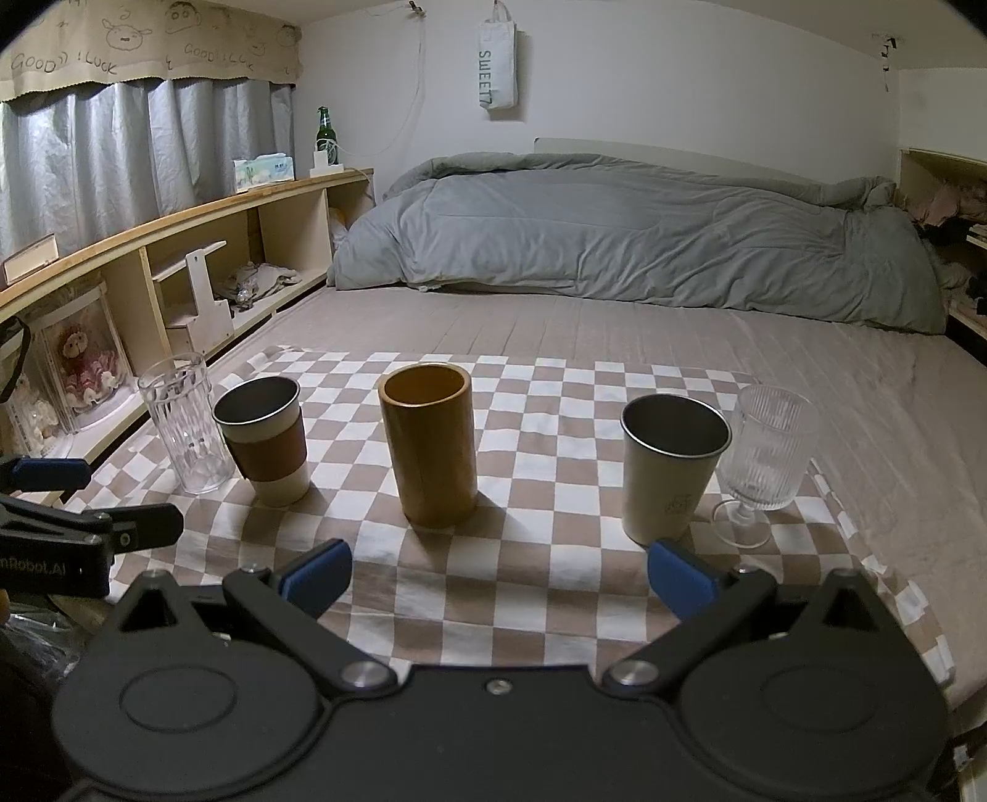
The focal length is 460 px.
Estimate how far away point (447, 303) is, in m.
1.091
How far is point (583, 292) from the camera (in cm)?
112.6
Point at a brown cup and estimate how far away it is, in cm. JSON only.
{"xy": [433, 424], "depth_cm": 32.6}
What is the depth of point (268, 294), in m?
1.035
